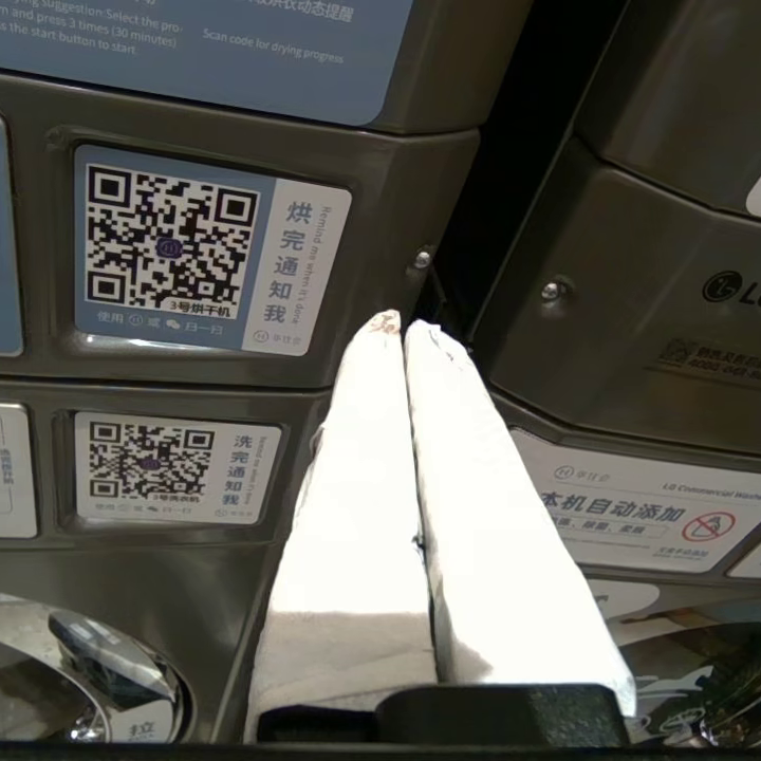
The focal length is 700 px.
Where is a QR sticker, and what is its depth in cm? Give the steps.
Position in the image: (166, 223)
Edges: (86, 231), (248, 257)
Apparent size = sqrt((248 - 86)^2 + (257 - 231)^2) = 164 px
Real size ≈ 6.1 cm
Depth = focal length * real size / apparent size = 700 * 6.1 / 164 = 26.0 cm
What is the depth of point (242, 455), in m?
0.361
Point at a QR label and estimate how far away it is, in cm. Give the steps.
Position in the image: (171, 468)
Edges: (80, 465), (269, 478)
Apparent size = sqrt((269 - 80)^2 + (478 - 465)^2) = 189 px
Real size ≈ 9.7 cm
Depth = focal length * real size / apparent size = 700 * 9.7 / 189 = 35.9 cm
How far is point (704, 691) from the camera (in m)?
0.722
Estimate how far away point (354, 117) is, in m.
0.240
